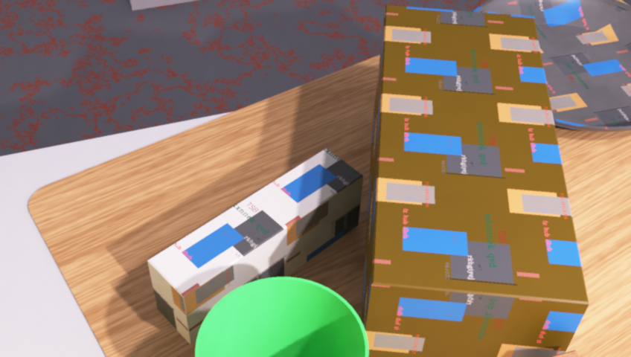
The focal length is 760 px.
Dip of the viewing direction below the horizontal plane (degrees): 46
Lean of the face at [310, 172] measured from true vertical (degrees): 90
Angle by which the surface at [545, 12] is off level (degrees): 36
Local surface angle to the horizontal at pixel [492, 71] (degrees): 0
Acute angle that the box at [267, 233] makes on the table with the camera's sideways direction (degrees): 43
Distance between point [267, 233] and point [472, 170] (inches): 4.6
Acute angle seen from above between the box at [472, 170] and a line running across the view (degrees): 85
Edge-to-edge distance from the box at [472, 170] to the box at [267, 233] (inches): 0.2
